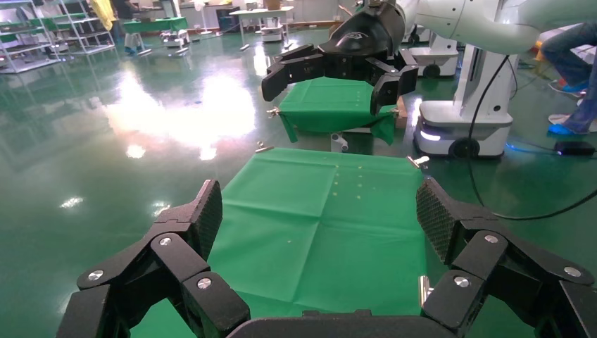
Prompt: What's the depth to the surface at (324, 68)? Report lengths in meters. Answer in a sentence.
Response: Seen from the camera, the surface at (324, 68) lies at a depth of 0.323 meters.

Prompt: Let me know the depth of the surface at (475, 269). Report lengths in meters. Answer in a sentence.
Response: Looking through the camera, the surface at (475, 269) is about 0.089 meters away.

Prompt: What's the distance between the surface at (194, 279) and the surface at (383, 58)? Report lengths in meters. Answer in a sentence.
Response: Measured point to point, the surface at (194, 279) and the surface at (383, 58) are 0.295 meters apart.

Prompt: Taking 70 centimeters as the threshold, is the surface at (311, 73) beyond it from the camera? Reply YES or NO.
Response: NO

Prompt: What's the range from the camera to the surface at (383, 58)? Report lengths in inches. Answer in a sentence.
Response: The range from the camera to the surface at (383, 58) is 12.4 inches.

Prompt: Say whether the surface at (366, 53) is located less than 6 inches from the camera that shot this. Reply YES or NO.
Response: NO

